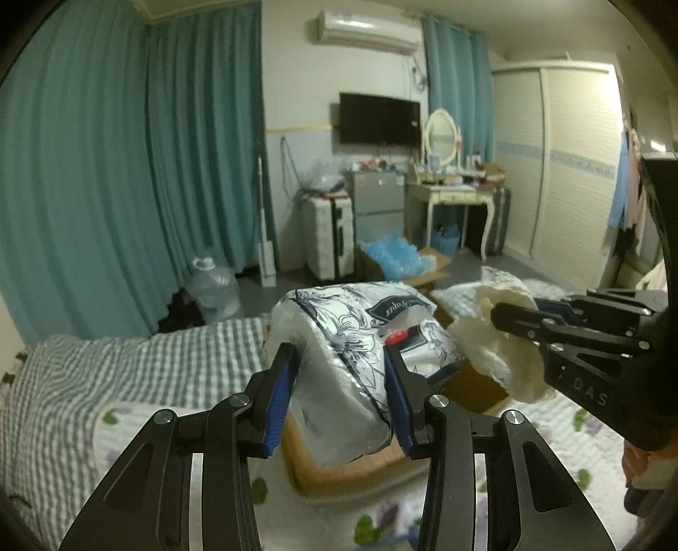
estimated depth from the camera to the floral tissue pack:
117 mm
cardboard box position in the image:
339,474
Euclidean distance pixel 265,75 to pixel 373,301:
2131 mm
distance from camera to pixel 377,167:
1748 mm
